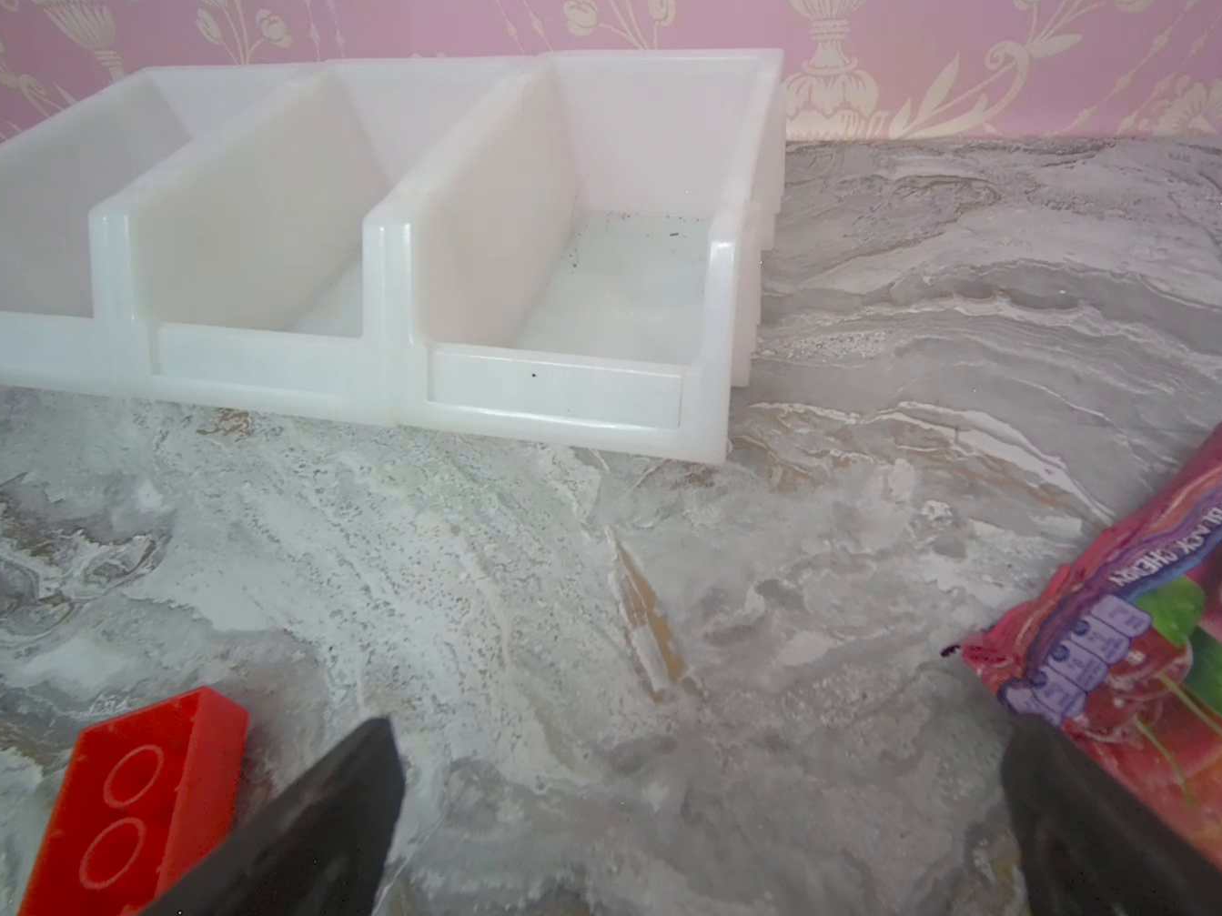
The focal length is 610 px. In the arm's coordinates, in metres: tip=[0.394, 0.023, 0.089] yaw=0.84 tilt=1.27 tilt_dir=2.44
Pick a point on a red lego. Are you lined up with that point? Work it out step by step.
Red lego: at (148, 787)
Where the gripper would land if lowered vertically: (719, 868)
Offset right in the picture ≈ -0.144 m
Offset up in the picture ≈ 0.016 m
Picture right, in the arm's axes = (cos(yaw), sin(yaw)) = (cos(0.84), sin(0.84)) = (0.667, 0.745)
Picture up, in the arm's axes = (-sin(yaw), cos(yaw)) = (-0.745, 0.667)
Move = offset right × picture right + offset up × picture up = -0.144 × (0.667, 0.745) + 0.016 × (-0.745, 0.667) = (-0.108, -0.097) m
New position = tip + move = (0.394, 0.023) + (-0.108, -0.097) = (0.286, -0.074) m
Distance to move = √((-0.108)² + (-0.097)²) = 0.145 m
Lined up (within 0.02 m)? 0.145 ≥ 0.02, so no
